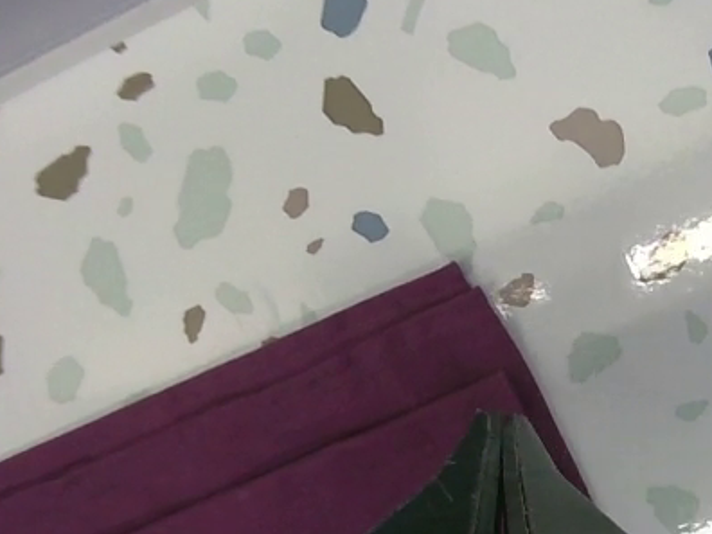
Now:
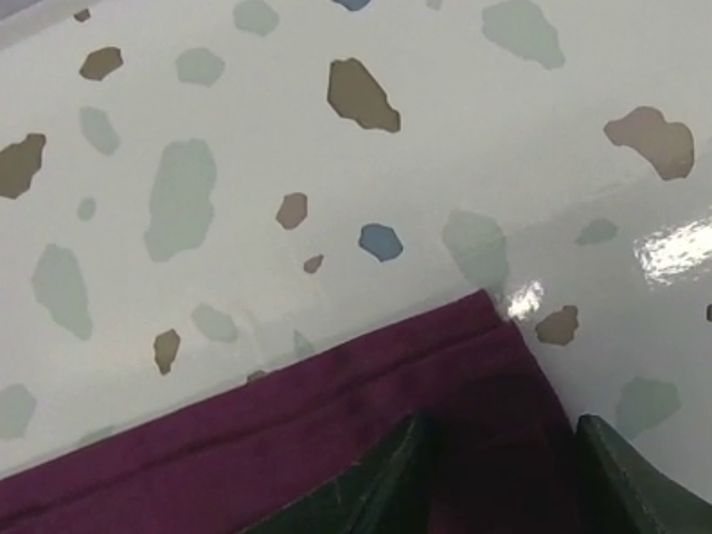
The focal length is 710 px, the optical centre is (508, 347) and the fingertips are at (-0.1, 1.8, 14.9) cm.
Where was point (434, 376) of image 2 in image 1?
[415, 335]
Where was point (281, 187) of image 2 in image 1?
[286, 184]
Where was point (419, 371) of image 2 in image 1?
[403, 331]
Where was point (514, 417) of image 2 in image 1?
[483, 368]
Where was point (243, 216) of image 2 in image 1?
[255, 208]
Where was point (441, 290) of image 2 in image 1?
[420, 264]
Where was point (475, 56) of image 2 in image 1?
[443, 71]
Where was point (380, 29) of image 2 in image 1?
[364, 51]
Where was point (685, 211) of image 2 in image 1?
[620, 192]
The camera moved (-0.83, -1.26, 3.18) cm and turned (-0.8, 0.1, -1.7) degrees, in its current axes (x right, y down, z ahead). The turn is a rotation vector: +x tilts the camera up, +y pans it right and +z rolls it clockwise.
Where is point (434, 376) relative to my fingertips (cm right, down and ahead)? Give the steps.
In image 1: (415, 335)
Lens distortion: small
With the camera's turn undone = (415, 335) rotated by (0.8, -0.1, 1.7) degrees = (414, 322)
Parallax in y = 322 - 376 = -54 px
Pixels from centre = 322 - 347 = -25 px
Depth = (focal length · move down - pixels from centre · move ahead) / parallax = (710 · (-1.26) - (-25) · 3.18) / (-54) = (-894.6 - (-79.5)) / (-54) = -815.1 / (-54) = 15.1 cm
Right of the camera = (x - centre x) · depth / focal length = (434 - 508) · 15.1 / 710 = -1.6 cm
Down from the camera = (y - centre y) · depth / focal length = (376 - 347) · 15.1 / 710 = 0.6 cm
Offset = (right, down, depth) - fingertips = (-1.6, 0.6, 15.1) - (-0.1, 1.8, 14.9) = (-1.5, -1.2, 0.2) cm
Is that point where the fingertips would close? maybe
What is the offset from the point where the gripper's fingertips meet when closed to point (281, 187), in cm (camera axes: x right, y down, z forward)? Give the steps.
In image 1: (286, 184)
Lens distortion: small
With the camera's turn undone = (286, 184) rotated by (0.8, -0.1, 1.7) degrees = (289, 167)
Parallax in y = 167 - 187 = -20 px
Pixels from centre = 167 - 347 = -180 px
Depth = (focal length · move down - pixels from centre · move ahead) / parallax = (710 · (-1.26) - (-180) · 3.18) / (-20) = (-894.6 - (-572.4)) / (-20) = -322.2 / (-20) = 16.1 cm
Right of the camera = (x - centre x) · depth / focal length = (281 - 508) · 16.1 / 710 = -5.1 cm
Down from the camera = (y - centre y) · depth / focal length = (187 - 347) · 16.1 / 710 = -3.6 cm
Offset = (right, down, depth) - fingertips = (-5.1, -3.6, 16.1) - (-0.1, 1.8, 14.9) = (-5.0, -5.4, 1.2) cm
Is that point where the fingertips would close? no
